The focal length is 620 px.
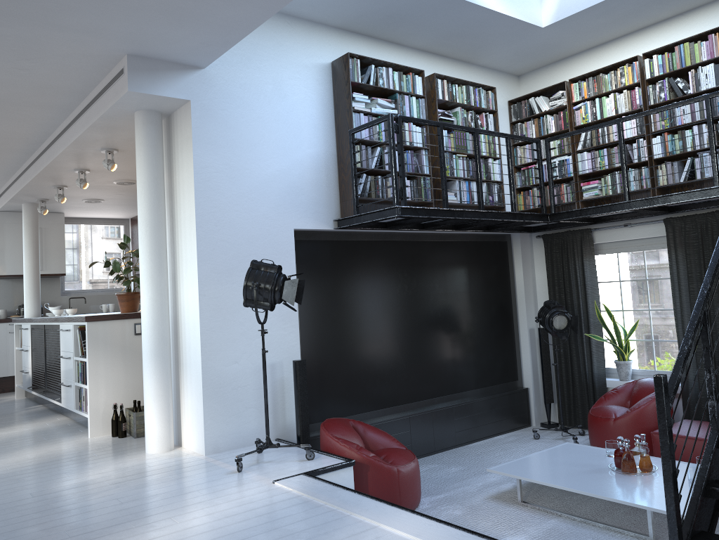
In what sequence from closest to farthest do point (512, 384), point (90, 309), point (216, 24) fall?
1. point (216, 24)
2. point (512, 384)
3. point (90, 309)

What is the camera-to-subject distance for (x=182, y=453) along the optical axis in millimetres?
5254

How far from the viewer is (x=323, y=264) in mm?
6189

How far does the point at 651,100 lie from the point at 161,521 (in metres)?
6.06

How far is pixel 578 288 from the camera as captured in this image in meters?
7.47

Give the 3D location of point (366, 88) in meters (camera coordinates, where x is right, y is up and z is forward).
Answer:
(0.08, 1.59, 6.33)

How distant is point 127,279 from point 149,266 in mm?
1798

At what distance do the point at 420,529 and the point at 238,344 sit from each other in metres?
2.64

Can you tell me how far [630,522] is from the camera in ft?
14.9

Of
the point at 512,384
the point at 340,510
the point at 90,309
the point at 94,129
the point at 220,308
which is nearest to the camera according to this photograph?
the point at 340,510

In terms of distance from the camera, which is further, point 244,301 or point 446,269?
point 446,269

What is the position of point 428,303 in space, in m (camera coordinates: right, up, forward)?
(0.78, -0.66, 7.02)

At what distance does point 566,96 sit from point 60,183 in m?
6.68

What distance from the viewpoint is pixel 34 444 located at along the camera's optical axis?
602 centimetres

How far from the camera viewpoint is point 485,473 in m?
5.94

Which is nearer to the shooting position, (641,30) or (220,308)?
(220,308)

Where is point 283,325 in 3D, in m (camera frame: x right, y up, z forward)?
(-0.70, -0.74, 5.71)

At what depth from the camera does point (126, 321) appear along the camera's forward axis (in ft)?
21.2

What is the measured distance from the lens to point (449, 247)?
7312mm

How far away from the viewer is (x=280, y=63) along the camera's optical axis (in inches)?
235

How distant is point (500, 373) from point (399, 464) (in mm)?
3011

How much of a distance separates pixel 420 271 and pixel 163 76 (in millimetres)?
3378
